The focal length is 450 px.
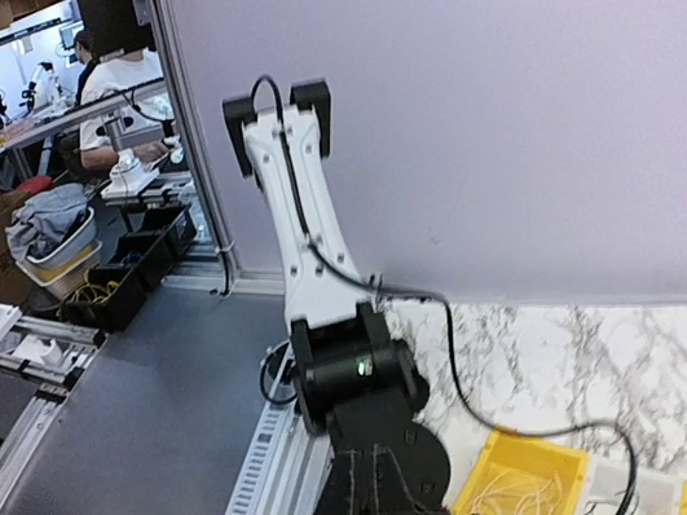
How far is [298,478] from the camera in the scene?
1.731ft

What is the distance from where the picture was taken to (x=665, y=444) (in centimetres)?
45.8

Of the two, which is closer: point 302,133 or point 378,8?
point 302,133

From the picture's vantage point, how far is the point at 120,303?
30.76 inches

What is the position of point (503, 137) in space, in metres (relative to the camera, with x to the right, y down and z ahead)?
(0.243, -0.181, 0.631)

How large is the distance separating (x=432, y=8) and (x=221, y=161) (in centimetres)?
43.8

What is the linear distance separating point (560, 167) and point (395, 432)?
1.897 ft

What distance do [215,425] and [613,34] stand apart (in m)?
0.805

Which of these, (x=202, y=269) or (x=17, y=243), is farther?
(x=17, y=243)

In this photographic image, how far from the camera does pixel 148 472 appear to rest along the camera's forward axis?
1.785 feet

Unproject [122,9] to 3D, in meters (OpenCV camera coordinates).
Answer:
(-0.426, -0.464, 0.686)

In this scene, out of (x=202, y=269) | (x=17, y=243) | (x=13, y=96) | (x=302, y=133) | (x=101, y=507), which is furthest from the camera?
(x=13, y=96)

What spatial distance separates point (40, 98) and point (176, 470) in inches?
152.41

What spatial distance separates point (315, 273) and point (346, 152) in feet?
1.436

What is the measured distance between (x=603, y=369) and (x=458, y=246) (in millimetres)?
326

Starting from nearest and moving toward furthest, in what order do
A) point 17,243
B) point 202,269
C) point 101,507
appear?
point 101,507 < point 202,269 < point 17,243

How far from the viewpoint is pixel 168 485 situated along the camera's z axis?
526 mm

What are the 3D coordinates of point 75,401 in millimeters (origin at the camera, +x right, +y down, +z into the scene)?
(-465, 252, 654)

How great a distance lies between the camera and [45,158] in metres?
2.950

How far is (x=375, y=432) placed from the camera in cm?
21.0

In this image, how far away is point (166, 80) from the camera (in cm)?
66.4

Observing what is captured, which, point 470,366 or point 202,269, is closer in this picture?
point 470,366

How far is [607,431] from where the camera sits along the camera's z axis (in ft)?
1.640
